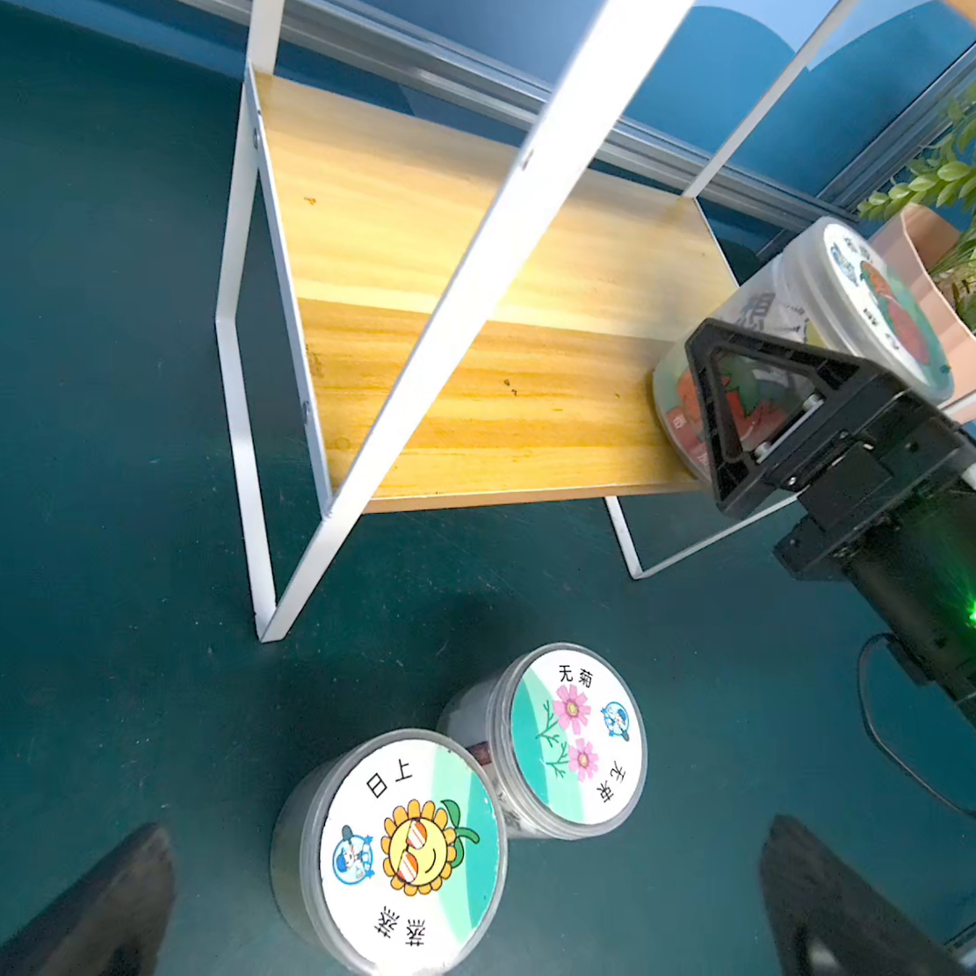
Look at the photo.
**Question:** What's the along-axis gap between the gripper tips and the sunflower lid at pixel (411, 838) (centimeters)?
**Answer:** 8.1cm

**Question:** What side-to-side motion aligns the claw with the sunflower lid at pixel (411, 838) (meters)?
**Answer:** Left: 0.022m

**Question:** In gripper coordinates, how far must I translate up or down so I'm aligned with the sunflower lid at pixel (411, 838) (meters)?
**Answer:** Down: 0.126m

